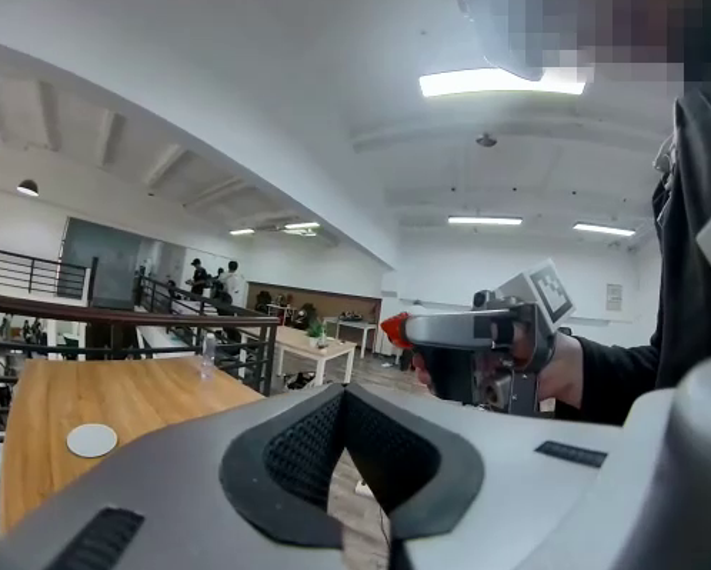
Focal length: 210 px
- nearest pick (point 271,320, point 356,439): point 356,439
- point 223,456 to point 271,320 straight line: 158 centimetres
- point 374,420 camera distance: 8 centimetres
- camera depth of point 471,379: 22 centimetres
